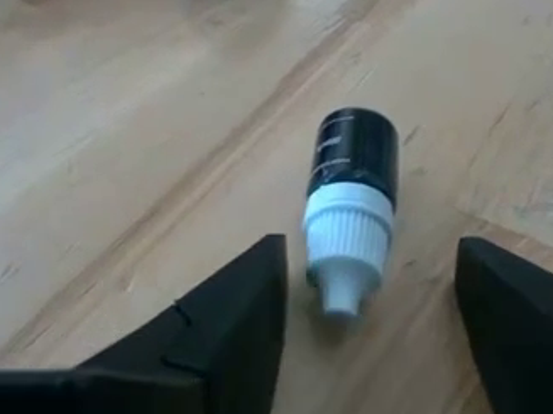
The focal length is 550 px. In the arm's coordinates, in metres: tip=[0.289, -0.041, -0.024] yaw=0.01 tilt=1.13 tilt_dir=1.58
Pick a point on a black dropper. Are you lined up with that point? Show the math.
Black dropper: pixel (352, 195)
Going straight down, the gripper lands at: (374, 256)
Error right in the image: about -0.004 m
Error up in the image: about 0.007 m
Image right, in the arm's axes = (cos(yaw), sin(yaw)) = (cos(0.01), sin(0.01)) = (1.000, 0.010)
Image up, in the arm's axes = (-sin(yaw), cos(yaw)) = (-0.010, 1.000)
Move = error right * image right + error up * image up = -0.004 * (1.000, 0.010) + 0.007 * (-0.010, 1.000) = (-0.004, 0.007) m
Goal = tip + move = (0.289, -0.041) + (-0.004, 0.007) = (0.285, -0.034) m
Length of the move = sqrt((-0.004)^2 + 0.007^2) = 0.008 m
Lined up (within 0.02 m)? 0.008 < 0.02, so yes
